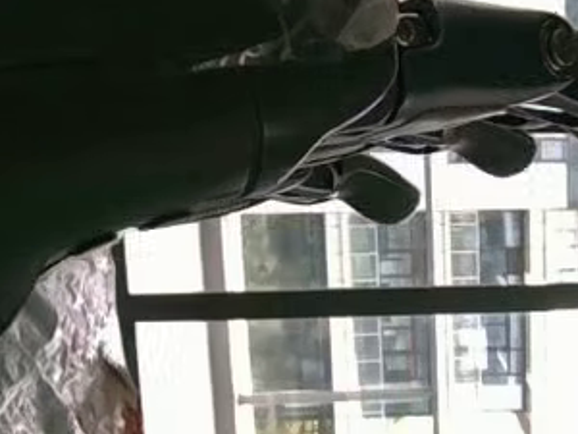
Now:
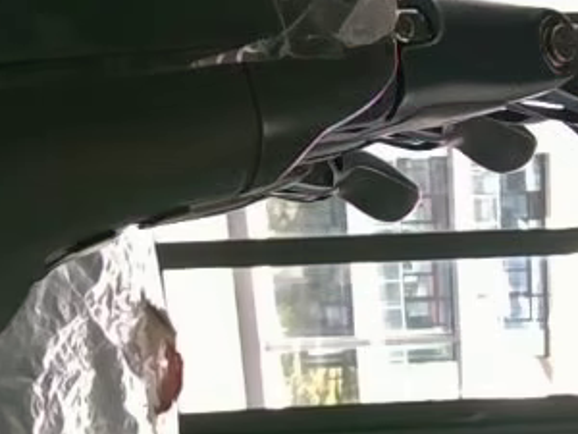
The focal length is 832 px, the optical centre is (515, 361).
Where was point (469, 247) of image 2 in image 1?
[448, 302]
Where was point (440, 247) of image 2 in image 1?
[419, 302]
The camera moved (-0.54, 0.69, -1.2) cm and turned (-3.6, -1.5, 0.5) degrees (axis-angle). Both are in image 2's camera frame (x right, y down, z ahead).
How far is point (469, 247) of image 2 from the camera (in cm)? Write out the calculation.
Same point in image 1: (448, 302)
Lens distortion: small
With the camera's turn undone = (448, 302) rotated by (3.6, 1.5, -0.5) degrees = (469, 250)
Shift in y = 250 - 247 = 3 px, too small to triangulate
Depth by eye ≈ 166.4 cm
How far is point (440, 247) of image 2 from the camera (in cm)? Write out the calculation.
Same point in image 1: (419, 302)
Lens distortion: small
With the camera's turn undone = (419, 302) rotated by (3.6, 1.5, -0.5) degrees = (440, 250)
Shift in y = 250 - 247 = 3 px, too small to triangulate
Depth by eye ≈ 166.5 cm
